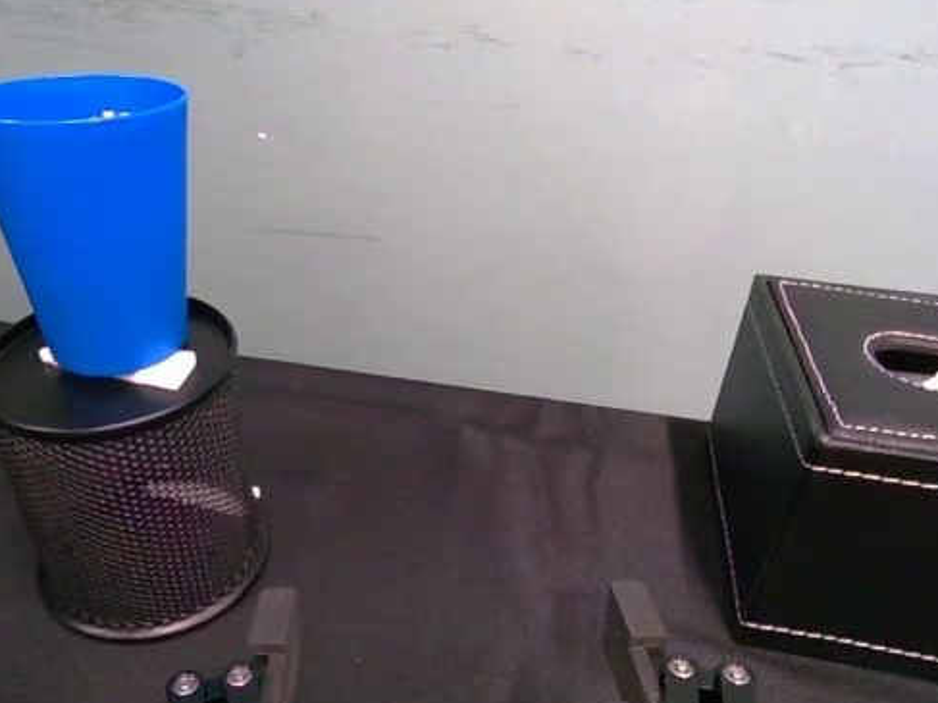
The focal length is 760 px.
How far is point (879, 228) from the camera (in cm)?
62.0
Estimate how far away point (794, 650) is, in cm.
27.5
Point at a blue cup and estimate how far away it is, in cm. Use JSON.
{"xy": [78, 155], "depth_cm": 19.2}
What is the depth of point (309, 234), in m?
0.720
